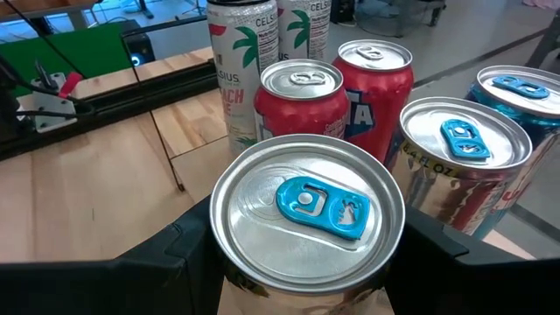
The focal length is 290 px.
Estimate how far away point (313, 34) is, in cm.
25.0
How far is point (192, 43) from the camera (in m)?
2.833
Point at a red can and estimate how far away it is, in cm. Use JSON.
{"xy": [302, 103], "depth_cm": 17.1}
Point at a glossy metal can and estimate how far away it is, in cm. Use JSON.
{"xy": [308, 205], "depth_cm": 7.5}
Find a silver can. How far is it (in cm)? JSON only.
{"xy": [241, 20], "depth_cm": 20.8}
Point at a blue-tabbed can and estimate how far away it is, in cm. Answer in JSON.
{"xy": [518, 90], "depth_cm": 14.6}
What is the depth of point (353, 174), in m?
0.086
